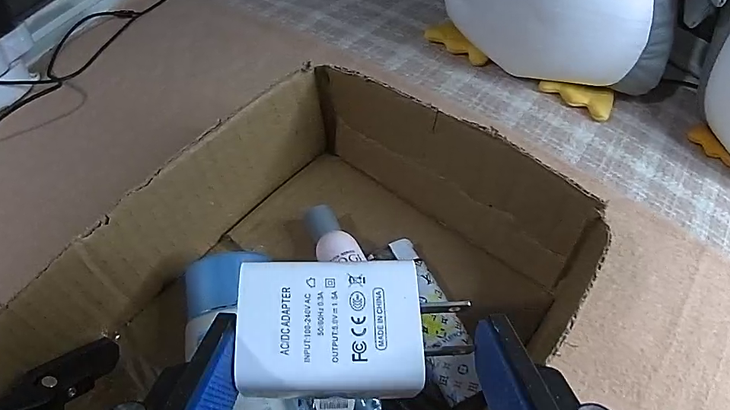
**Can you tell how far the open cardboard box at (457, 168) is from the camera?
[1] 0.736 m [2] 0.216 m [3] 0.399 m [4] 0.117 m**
2

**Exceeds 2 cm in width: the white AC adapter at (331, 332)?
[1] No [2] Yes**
2

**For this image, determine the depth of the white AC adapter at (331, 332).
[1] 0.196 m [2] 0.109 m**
2

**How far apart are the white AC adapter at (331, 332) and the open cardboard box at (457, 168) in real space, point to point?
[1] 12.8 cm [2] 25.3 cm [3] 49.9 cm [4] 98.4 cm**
1

